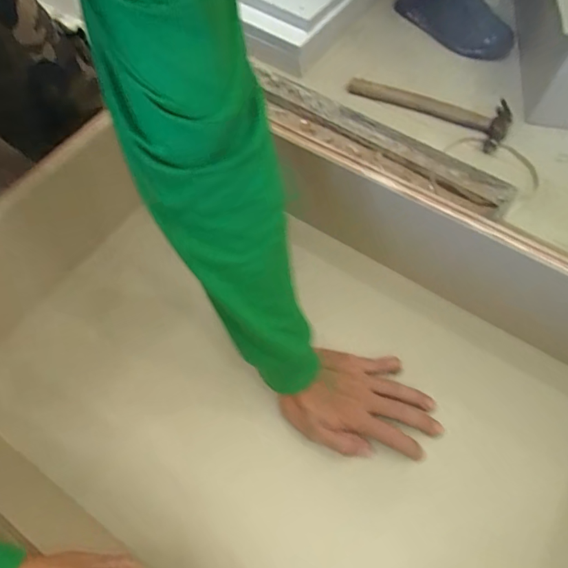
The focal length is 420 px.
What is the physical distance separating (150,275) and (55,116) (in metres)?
0.22

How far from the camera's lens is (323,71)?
794 millimetres

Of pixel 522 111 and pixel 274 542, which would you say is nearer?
pixel 274 542

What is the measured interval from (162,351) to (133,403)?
0.237ft

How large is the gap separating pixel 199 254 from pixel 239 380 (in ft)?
0.75

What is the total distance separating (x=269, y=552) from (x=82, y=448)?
0.24 meters

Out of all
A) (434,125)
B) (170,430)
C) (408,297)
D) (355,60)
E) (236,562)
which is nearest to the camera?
(236,562)

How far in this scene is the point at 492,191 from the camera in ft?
2.28

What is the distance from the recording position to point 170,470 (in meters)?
0.49

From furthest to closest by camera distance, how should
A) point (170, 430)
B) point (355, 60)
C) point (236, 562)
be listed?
point (355, 60), point (170, 430), point (236, 562)

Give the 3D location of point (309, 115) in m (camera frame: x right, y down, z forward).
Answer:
(0.048, -0.323, 0.813)

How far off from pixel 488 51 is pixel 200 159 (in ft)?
2.35

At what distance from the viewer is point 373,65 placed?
84.6cm

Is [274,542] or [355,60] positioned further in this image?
[355,60]

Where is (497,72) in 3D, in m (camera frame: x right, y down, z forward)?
(0.413, -0.409, 0.820)

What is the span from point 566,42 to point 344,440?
0.67 meters

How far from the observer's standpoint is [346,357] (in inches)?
20.11

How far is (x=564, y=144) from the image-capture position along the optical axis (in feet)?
2.25

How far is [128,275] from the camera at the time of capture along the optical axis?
56.5 centimetres

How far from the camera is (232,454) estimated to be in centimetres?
49.6

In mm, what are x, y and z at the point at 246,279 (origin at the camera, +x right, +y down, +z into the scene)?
(-33, -4, 375)

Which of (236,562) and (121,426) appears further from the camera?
(121,426)

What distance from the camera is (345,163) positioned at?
49.1cm
